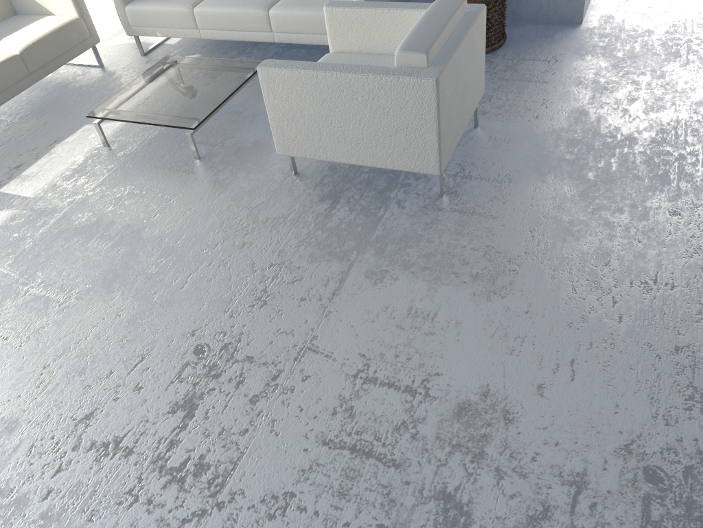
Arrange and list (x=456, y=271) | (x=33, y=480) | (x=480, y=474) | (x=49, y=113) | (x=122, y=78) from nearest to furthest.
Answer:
1. (x=480, y=474)
2. (x=33, y=480)
3. (x=456, y=271)
4. (x=49, y=113)
5. (x=122, y=78)

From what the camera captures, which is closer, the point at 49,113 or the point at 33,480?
the point at 33,480

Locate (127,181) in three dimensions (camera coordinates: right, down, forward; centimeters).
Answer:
(-116, -43, 316)

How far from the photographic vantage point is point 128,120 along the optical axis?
10.7 feet

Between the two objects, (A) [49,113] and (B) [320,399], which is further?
(A) [49,113]

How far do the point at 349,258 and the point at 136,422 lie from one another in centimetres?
101

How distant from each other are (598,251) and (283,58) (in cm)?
259

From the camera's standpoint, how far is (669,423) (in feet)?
5.84

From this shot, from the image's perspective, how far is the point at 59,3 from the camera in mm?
4099

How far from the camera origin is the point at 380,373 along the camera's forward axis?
2045 mm

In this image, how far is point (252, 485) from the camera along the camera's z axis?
5.92 feet

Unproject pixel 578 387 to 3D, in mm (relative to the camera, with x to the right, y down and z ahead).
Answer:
(712, 386, 1909)

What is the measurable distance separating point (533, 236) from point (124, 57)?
340cm

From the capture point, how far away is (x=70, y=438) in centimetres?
201

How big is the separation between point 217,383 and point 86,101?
2673 mm

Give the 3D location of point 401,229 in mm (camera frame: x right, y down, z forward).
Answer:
(215, -148, 2591)

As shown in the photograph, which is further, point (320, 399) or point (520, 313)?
point (520, 313)

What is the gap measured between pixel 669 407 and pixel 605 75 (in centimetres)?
215

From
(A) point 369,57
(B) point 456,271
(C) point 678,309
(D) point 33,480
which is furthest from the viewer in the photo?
(A) point 369,57

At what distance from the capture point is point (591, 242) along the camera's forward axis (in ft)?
7.82

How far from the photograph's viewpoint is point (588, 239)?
94.4 inches

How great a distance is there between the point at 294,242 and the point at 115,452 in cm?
109

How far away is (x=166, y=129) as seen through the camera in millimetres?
3526
